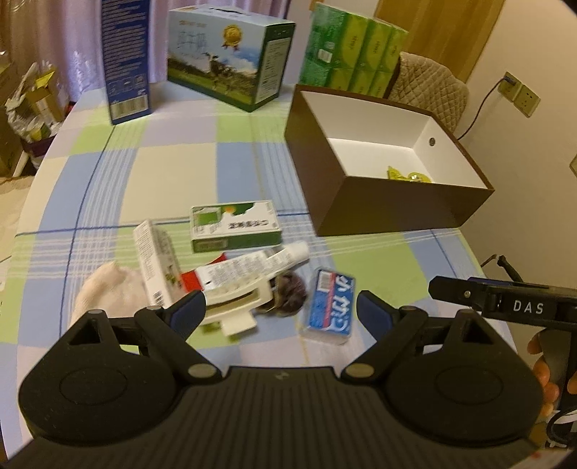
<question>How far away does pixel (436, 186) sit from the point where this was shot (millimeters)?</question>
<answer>330 mm, roughly.</answer>
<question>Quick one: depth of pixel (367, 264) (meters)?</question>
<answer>I'd say 0.368 m.</answer>
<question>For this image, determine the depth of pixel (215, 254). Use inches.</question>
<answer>Around 13.0 in.</answer>
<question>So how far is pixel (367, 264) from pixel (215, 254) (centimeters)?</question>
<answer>Roughly 20.9 cm.</answer>
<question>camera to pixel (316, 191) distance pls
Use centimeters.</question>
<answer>37.2 cm or so.</answer>
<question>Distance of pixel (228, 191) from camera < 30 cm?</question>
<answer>no</answer>
